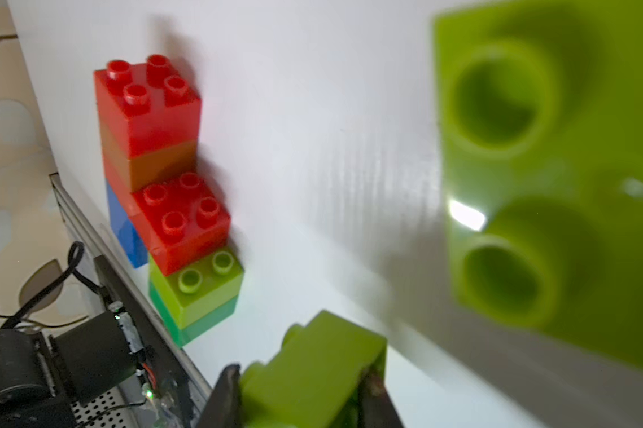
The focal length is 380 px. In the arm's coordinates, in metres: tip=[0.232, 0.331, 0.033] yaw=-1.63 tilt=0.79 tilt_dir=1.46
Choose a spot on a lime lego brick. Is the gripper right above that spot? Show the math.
Lime lego brick: pixel (305, 407)
Spot straight below the gripper: (299, 393)
Gap right in the picture ≈ 0.008 m
Gap up in the picture ≈ 0.007 m (measured parallel to the ground, though from here the point appears below the landing spot)
Picture right, in the arm's axes = (cos(yaw), sin(yaw)) = (cos(-1.63), sin(-1.63)) = (-0.059, -0.998)
Picture up, in the arm's axes = (-sin(yaw), cos(yaw)) = (0.998, -0.059)
Move = gap right · picture right + gap up · picture up = 0.008 · (-0.059, -0.998) + 0.007 · (0.998, -0.059) = (0.007, -0.008) m
Target = tip + move = (0.232, 0.331) + (0.007, -0.008) = (0.239, 0.323) m
Length of the move = √(0.007² + (-0.008)²) = 0.011 m
Lined up (within 0.02 m)? 0.011 < 0.02, so yes
